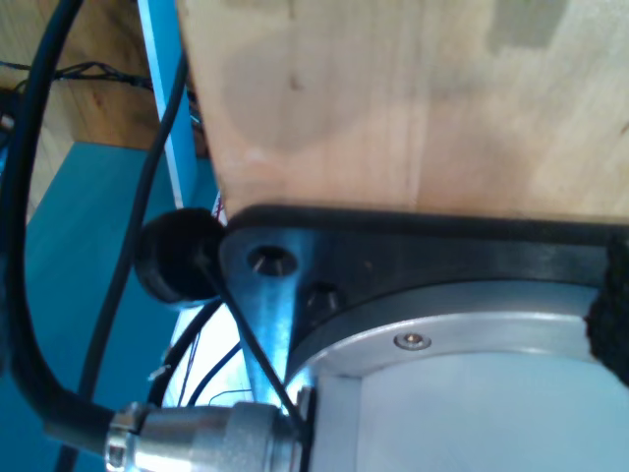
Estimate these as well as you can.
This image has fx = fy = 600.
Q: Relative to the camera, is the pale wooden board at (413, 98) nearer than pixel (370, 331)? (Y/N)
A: Y
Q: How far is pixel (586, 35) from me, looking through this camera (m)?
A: About 0.097 metres.
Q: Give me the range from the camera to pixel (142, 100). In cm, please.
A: It's 104.3 centimetres away.
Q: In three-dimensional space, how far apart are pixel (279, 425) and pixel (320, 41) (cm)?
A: Estimated: 9.3 centimetres.
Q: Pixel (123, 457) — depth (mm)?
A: About 151 millimetres from the camera.
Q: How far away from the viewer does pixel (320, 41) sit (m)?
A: It's roughly 0.103 metres from the lens.
